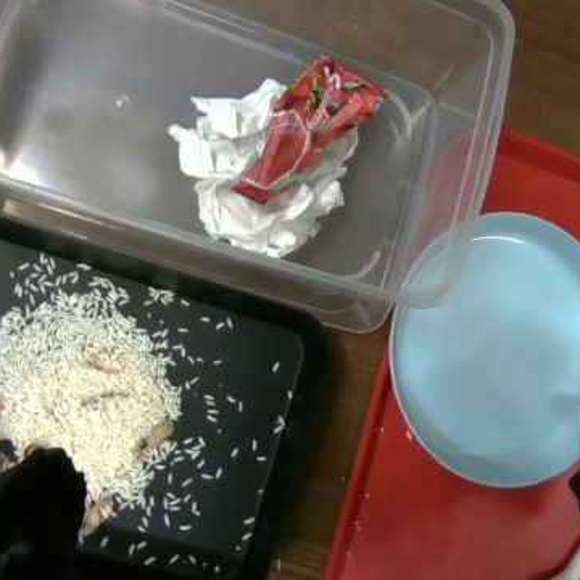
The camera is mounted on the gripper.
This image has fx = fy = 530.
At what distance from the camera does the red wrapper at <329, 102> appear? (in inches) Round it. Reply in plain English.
I'd say 14 inches.
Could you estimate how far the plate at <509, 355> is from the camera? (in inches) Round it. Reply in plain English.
The plate at <509, 355> sits about 15 inches away.
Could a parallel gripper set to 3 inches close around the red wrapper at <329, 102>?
yes
